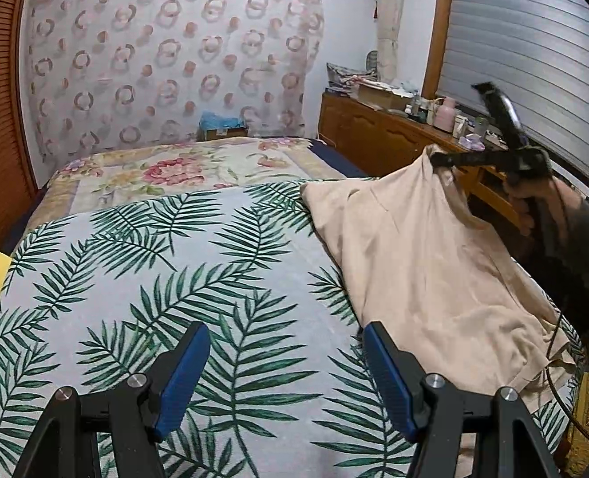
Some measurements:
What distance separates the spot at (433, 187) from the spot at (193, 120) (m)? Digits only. 1.93
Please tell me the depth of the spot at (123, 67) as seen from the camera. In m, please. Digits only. 1.36
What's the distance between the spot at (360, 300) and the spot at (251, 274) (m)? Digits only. 0.10
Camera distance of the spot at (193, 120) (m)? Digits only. 1.80
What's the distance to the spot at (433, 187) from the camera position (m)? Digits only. 0.31
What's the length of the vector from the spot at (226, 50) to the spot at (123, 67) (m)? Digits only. 0.76
